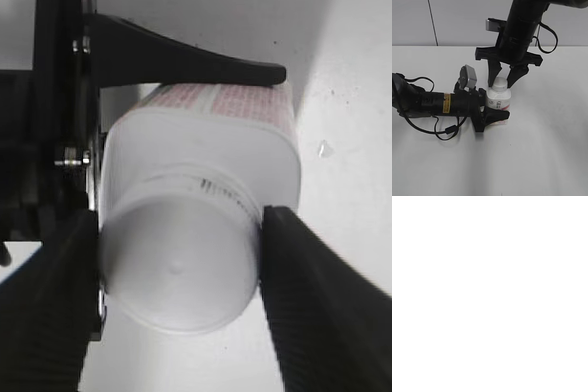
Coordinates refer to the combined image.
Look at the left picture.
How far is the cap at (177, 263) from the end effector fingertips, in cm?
1.5 cm

